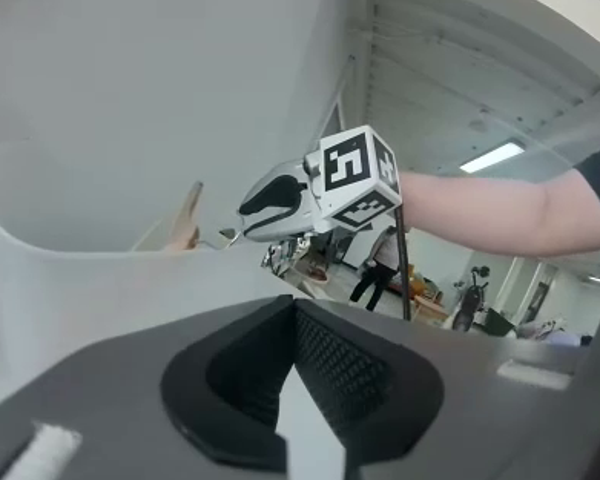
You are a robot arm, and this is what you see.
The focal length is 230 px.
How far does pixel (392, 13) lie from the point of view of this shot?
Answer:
Approximately 4.0 feet.
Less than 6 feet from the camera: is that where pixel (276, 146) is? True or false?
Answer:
True.
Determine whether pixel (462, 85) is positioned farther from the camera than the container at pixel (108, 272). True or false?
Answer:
True.
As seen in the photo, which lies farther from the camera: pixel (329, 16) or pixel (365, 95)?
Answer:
Pixel (365, 95).
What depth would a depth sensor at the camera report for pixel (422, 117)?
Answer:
Approximately 8.3 feet.
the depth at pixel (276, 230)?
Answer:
Approximately 0.9 feet.
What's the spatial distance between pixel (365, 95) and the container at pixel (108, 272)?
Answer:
Approximately 10.8 feet.
